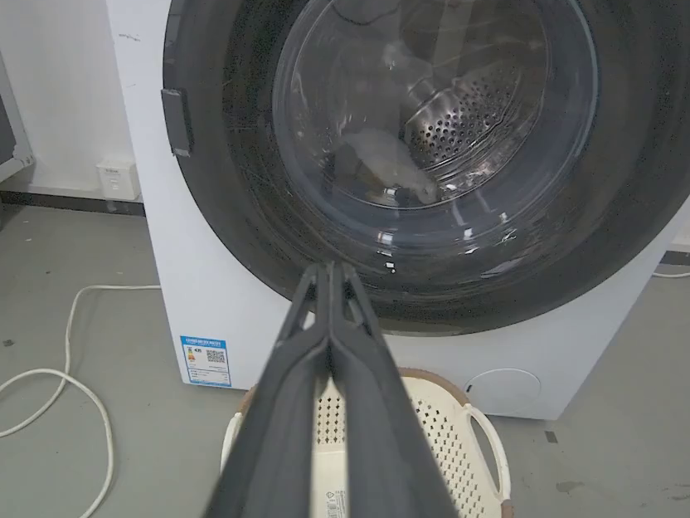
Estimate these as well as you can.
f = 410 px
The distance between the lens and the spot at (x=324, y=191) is 18.7 in.
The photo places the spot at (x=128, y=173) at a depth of 40.9 in.
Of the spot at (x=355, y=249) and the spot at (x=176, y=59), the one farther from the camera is the spot at (x=355, y=249).
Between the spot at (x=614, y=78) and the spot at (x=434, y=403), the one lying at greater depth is the spot at (x=434, y=403).
